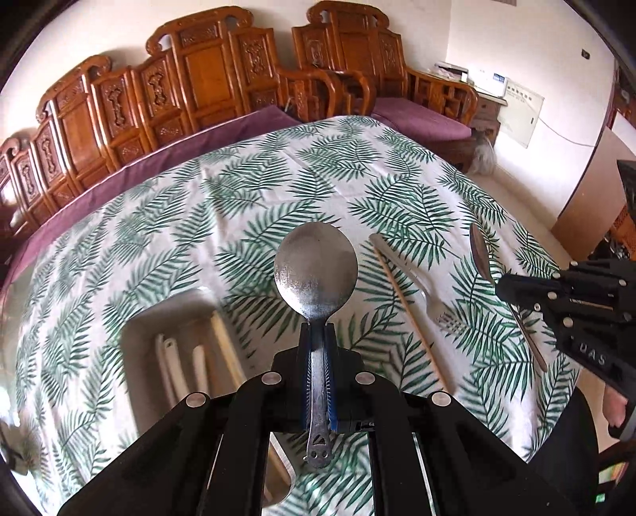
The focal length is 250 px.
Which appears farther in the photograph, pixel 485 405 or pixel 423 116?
pixel 423 116

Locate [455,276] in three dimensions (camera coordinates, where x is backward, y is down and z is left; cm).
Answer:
(-28.6, 0.8, -18.1)

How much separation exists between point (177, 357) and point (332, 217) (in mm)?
275

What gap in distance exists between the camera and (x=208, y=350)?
9.17 inches

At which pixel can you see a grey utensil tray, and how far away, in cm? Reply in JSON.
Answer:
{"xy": [159, 318], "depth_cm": 22.0}

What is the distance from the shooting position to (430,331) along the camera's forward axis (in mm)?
245

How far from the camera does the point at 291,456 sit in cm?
17.4

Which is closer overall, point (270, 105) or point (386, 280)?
point (386, 280)

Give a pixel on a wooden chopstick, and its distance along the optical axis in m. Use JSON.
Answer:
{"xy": [411, 317], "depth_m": 0.256}

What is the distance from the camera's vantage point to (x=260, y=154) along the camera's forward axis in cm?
48.3

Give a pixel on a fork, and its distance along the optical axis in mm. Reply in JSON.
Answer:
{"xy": [425, 292], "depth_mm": 270}

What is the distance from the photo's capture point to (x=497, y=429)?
16.7 centimetres

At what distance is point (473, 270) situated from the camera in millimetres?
292

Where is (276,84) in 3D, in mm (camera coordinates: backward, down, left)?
(-932, -911, 201)

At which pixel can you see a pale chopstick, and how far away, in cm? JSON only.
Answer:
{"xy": [227, 349], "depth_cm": 23.5}

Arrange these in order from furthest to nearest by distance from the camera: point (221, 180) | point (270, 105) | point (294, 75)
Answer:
point (270, 105) > point (294, 75) > point (221, 180)

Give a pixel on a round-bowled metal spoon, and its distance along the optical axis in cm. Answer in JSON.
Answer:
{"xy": [315, 268], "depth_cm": 12.7}

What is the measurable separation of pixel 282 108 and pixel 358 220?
0.973 metres

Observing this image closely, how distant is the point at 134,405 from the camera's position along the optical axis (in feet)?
0.496

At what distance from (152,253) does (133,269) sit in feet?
0.134

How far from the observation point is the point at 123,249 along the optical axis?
332 millimetres

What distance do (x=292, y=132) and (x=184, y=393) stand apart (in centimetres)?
58.7
